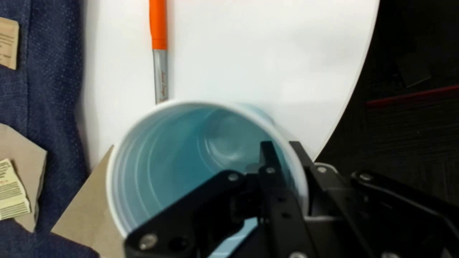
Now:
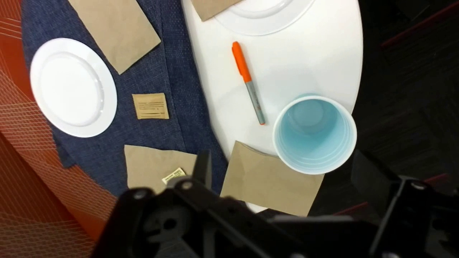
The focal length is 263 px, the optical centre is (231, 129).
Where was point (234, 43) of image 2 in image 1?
out of view
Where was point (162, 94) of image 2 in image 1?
[15, 24]
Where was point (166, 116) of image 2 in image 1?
[12, 65]
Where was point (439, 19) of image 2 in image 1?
[433, 97]
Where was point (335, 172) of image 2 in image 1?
hidden
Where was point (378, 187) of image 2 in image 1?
on the gripper
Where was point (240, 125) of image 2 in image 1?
[126, 122]
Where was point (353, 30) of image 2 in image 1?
[357, 22]
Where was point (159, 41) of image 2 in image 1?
out of view
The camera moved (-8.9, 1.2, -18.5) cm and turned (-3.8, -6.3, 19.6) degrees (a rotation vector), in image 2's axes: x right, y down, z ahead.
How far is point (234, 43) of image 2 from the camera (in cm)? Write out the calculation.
Same point in image 1: out of view, so can't triangulate
Estimated depth ~ 40.2 cm
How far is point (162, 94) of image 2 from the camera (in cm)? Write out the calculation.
Same point in image 1: (15, 24)
Lens distortion: small
Corrected for the turn = (15, 24) rotated by (3.8, 6.3, -19.6) degrees = (33, 83)
Parallax in x = 33 - 162 = -129 px
Pixels from centre = 33 - 231 = -198 px
Depth = (focal length * move right - pixels from centre * move ahead) / parallax = (263 * (-8.9) - (-198) * (-18.5)) / (-129) = (-2340.7 - 3663) / (-129) = -6003.7 / (-129) = 46.5 cm
